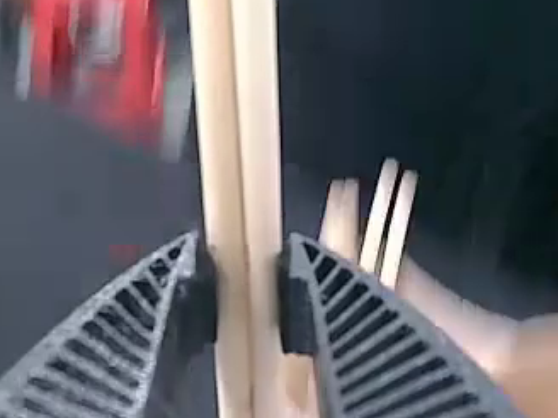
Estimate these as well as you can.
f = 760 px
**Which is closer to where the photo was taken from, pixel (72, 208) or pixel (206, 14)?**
pixel (206, 14)

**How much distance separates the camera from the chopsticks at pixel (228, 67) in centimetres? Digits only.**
11.7

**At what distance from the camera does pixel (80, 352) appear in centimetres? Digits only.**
10.0

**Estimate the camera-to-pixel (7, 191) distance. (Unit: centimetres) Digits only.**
55.7

